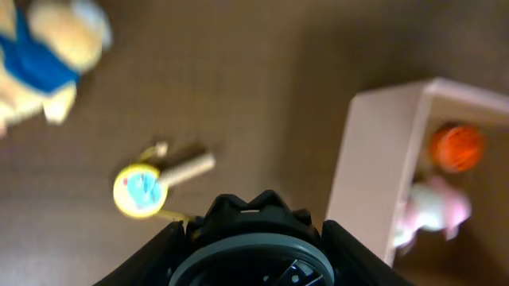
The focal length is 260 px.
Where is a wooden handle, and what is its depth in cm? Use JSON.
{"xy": [200, 164], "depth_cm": 26.0}
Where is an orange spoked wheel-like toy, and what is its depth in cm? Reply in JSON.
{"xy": [456, 150], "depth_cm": 29.8}
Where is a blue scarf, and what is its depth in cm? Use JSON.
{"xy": [33, 63], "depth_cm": 19.4}
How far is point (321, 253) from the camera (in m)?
0.078
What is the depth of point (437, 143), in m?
0.306
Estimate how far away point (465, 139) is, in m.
0.299
